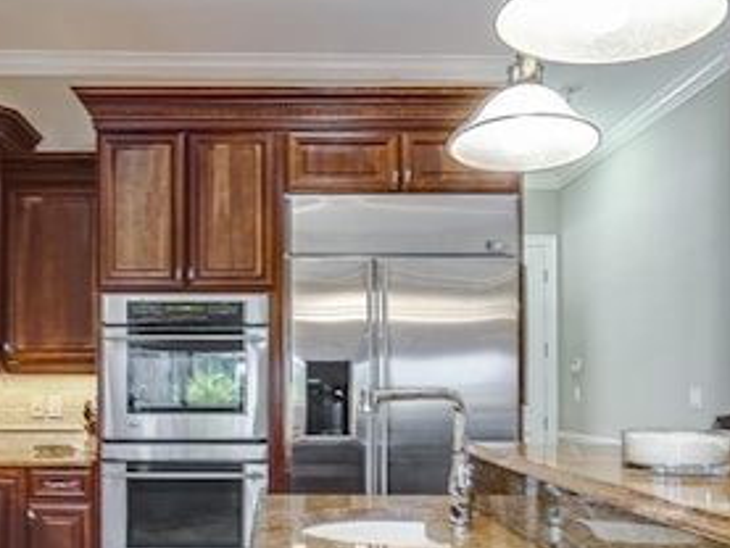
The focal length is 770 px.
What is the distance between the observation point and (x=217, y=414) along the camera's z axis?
3445 mm

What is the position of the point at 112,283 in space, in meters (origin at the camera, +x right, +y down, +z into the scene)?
(-1.20, 0.05, 3.49)

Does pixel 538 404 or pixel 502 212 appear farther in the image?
pixel 538 404

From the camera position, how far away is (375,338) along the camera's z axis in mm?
3558

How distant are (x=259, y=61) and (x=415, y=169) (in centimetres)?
117

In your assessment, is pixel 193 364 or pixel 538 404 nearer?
pixel 193 364

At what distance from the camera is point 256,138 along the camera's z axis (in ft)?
12.2

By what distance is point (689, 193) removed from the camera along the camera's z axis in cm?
486

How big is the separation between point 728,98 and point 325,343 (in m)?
2.64

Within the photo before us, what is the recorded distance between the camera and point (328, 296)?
11.7ft

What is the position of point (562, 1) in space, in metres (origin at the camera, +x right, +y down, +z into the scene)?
(0.36, -0.51, 1.61)

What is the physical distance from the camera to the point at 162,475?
11.0ft

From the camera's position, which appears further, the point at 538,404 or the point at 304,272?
the point at 538,404

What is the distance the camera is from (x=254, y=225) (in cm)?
364

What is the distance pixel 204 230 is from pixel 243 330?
0.52 meters

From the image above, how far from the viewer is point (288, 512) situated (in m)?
1.94

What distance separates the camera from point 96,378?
12.2ft

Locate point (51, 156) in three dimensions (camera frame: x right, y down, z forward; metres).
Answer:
(-1.60, -0.58, 3.81)

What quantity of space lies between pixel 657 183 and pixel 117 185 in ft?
11.3

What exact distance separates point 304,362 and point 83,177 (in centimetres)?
150

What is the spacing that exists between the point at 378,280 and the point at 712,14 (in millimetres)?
2165
